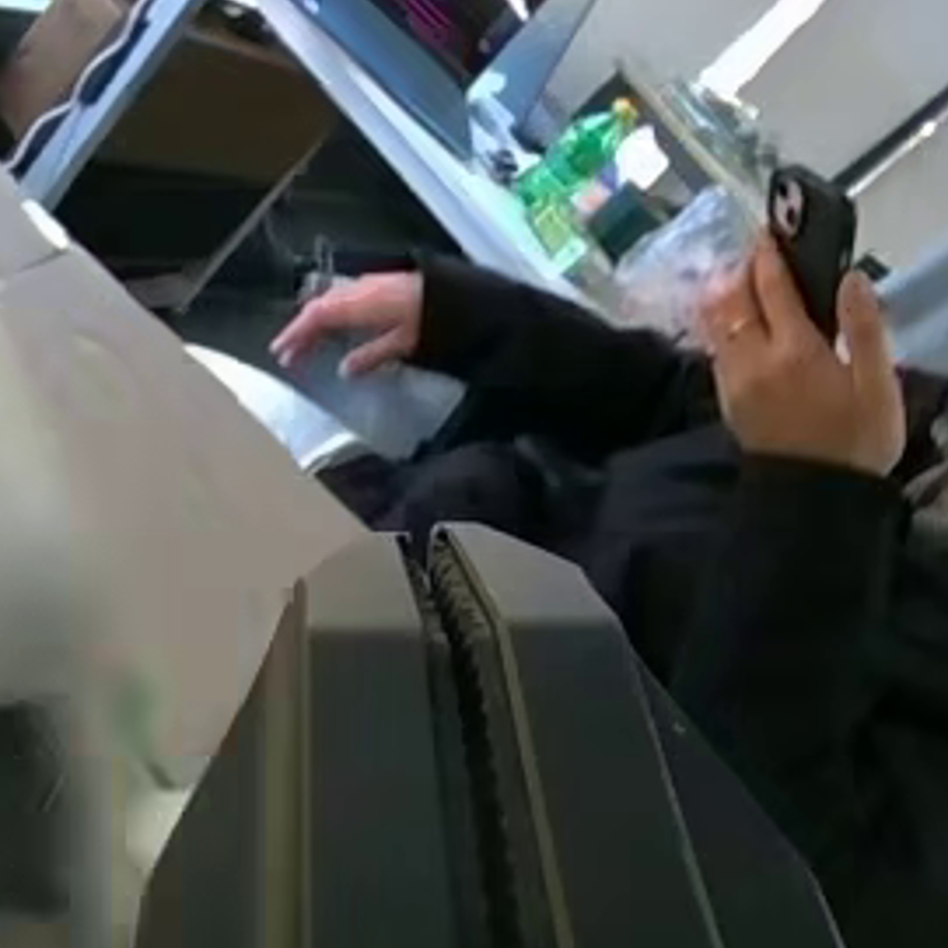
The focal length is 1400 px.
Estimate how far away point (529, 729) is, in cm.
6.9
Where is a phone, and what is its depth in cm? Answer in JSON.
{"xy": [813, 239], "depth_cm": 68.5}
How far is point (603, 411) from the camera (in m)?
0.992
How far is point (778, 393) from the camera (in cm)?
70.1
